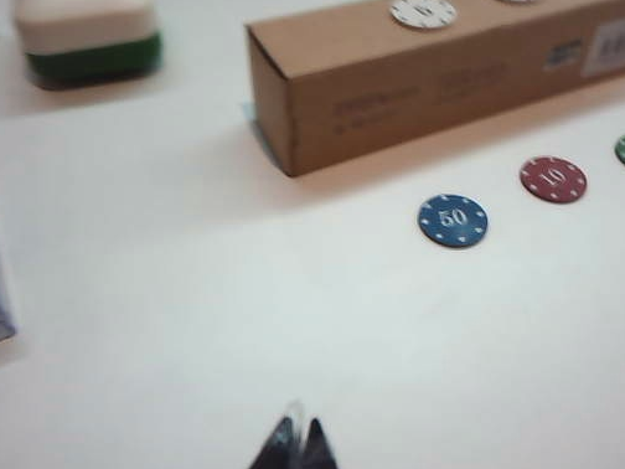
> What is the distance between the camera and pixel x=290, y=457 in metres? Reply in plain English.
Depth: 0.091 meters.
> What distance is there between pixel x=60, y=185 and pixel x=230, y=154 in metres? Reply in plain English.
Roughly 0.096 meters in a straight line.
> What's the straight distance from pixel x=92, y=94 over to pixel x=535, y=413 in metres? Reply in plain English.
Estimated: 0.333 meters.
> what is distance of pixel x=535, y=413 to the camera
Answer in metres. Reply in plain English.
Approximately 0.234 meters.
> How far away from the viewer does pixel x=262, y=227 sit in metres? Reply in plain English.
Its depth is about 0.307 meters.
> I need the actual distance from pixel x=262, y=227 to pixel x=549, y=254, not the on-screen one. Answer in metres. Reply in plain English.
They're about 0.153 meters apart.
